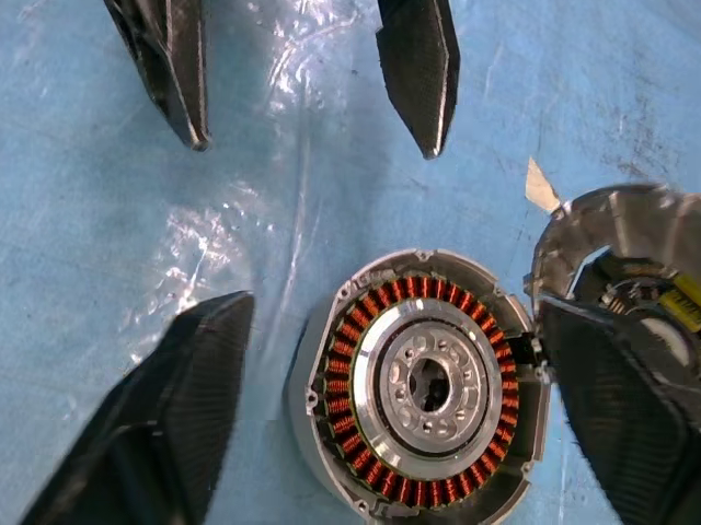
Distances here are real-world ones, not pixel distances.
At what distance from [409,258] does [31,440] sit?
0.123m

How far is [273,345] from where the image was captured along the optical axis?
14.8 centimetres

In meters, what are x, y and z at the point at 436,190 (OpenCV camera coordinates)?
(0.040, -0.034, 0.196)

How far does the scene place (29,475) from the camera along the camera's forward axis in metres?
0.114

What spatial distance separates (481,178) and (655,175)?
0.147 meters

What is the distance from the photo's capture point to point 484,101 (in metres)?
0.226

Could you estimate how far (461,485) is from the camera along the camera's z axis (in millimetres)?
134

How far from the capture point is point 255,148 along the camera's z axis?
16.6 cm

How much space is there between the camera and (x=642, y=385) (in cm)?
6.6

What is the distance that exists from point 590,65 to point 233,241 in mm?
263

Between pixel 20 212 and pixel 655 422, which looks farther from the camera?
pixel 20 212

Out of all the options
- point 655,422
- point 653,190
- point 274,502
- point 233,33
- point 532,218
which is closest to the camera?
point 655,422

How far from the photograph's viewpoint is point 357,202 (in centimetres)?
17.7

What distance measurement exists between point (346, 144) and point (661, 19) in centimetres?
31.8

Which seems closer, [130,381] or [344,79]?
[130,381]

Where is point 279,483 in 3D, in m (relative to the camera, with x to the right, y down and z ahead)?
(-0.021, 0.069, 0.137)

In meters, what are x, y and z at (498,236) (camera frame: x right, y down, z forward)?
(0.071, -0.014, 0.204)

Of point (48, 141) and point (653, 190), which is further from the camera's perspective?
point (48, 141)

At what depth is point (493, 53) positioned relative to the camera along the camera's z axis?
0.240 m

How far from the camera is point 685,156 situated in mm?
293

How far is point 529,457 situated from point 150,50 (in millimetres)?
159

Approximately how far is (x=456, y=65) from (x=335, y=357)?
9.5cm

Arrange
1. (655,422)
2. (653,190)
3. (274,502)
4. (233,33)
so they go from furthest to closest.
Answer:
1. (233,33)
2. (274,502)
3. (653,190)
4. (655,422)
